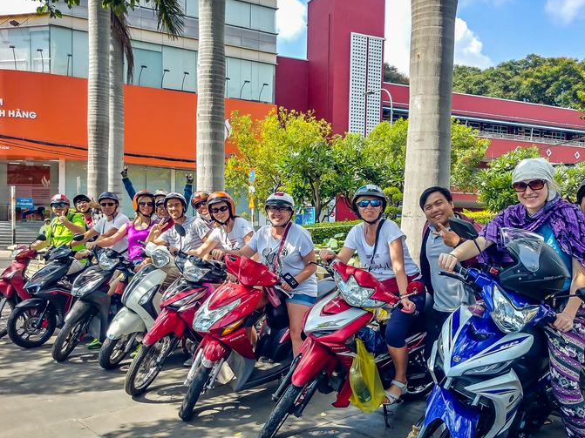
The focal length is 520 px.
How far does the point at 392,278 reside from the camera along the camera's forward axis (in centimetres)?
423

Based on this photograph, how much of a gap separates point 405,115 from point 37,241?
34771 millimetres

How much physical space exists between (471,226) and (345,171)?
32.8ft

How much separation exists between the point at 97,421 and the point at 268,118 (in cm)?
2347

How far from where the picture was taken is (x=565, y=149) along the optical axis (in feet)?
144

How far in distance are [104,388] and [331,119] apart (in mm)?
29133

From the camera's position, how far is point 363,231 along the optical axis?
4394 mm

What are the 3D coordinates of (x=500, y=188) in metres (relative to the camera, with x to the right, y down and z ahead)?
(4.97, -0.73, 12.25)

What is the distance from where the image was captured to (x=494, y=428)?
2.80m

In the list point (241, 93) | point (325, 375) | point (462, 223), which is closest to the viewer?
point (462, 223)

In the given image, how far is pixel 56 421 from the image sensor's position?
419cm

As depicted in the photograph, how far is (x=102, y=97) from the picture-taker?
11.7 m

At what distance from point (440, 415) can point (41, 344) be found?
5.44 meters

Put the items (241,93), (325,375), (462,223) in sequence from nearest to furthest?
(462,223)
(325,375)
(241,93)

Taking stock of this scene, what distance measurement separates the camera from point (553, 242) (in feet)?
10.2

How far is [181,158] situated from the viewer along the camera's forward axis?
27.5 m

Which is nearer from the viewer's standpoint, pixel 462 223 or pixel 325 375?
pixel 462 223

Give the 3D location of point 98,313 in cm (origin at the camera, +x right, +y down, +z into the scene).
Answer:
(-226, 111, 605)

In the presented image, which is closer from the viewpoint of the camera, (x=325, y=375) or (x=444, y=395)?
(x=444, y=395)

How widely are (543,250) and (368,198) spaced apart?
1.65 meters

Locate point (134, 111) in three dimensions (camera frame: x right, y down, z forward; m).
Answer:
(-7.89, -5.37, 26.01)

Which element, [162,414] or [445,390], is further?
[162,414]

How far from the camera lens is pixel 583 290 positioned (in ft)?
8.79
